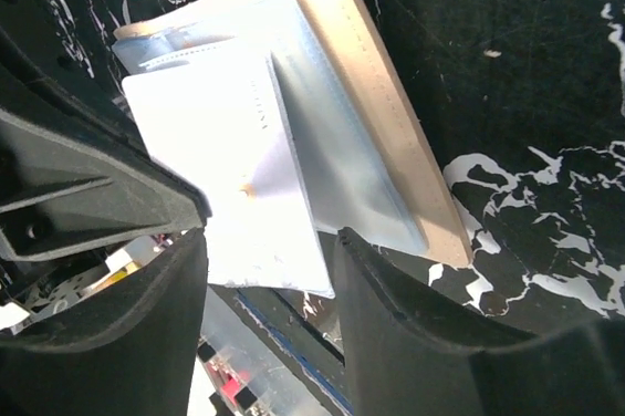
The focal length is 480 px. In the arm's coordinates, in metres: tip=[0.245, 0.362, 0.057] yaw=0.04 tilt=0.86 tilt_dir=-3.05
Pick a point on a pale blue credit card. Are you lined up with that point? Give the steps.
Pale blue credit card: pixel (342, 151)
Spot straight below the gripper: (299, 210)
Error right in the image ≈ 0.001 m
Error up in the image ≈ 0.018 m
Image right, in the arm's axes = (cos(yaw), sin(yaw)) = (cos(0.04), sin(0.04)) = (0.999, 0.040)
Image up, in the arm's axes = (-sin(yaw), cos(yaw)) = (-0.040, 0.999)
Move = error right · image right + error up · image up = 0.001 · (0.999, 0.040) + 0.018 · (-0.040, 0.999) = (0.000, 0.018) m
New position = tip + move = (0.245, 0.362) + (0.000, 0.018) = (0.245, 0.380) m
Length of the move = √(0.000² + 0.018²) = 0.018 m
Lined up (within 0.02 m)? 0.018 < 0.02, so yes
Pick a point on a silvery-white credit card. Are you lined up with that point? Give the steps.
Silvery-white credit card: pixel (242, 162)
Spot straight below the gripper: (299, 210)
Error right in the image ≈ -0.022 m
Error up in the image ≈ 0.010 m
Image right, in the arm's axes = (cos(yaw), sin(yaw)) = (cos(0.04), sin(0.04)) = (0.999, 0.040)
Image up, in the arm's axes = (-sin(yaw), cos(yaw)) = (-0.040, 0.999)
Move = error right · image right + error up · image up = -0.022 · (0.999, 0.040) + 0.010 · (-0.040, 0.999) = (-0.022, 0.009) m
New position = tip + move = (0.245, 0.362) + (-0.022, 0.009) = (0.223, 0.371) m
Length of the move = √((-0.022)² + 0.009²) = 0.024 m
Lined up (within 0.02 m)? 0.024 ≥ 0.02, so no
